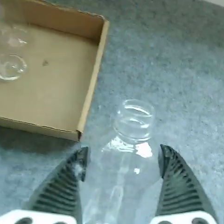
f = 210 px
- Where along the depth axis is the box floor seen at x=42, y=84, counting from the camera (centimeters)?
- 26.9 cm
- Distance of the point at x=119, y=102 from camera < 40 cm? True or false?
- true
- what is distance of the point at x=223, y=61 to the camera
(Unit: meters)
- 0.324 m
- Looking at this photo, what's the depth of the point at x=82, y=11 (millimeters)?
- 267 mm
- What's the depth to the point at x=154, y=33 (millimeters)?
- 326 mm
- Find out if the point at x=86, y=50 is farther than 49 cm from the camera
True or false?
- false
